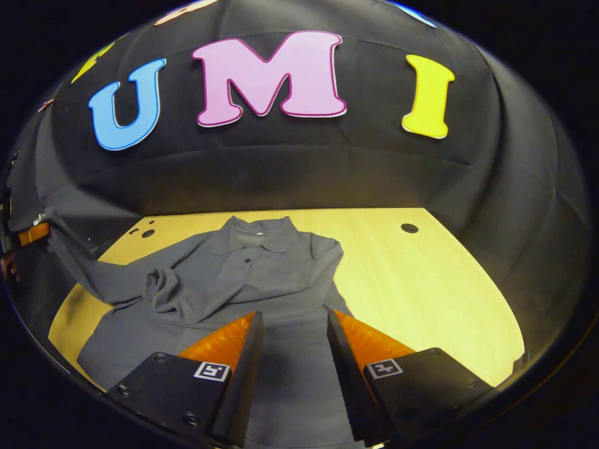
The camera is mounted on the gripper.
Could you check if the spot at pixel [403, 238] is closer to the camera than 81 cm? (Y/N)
Y
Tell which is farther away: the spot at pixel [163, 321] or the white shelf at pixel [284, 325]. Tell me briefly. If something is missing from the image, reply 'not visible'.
not visible
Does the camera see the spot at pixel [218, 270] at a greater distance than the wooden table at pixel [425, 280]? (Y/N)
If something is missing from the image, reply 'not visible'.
Y
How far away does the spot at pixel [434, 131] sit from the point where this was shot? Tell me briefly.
41.4 cm or so.
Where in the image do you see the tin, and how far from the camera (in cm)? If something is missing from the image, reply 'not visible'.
not visible
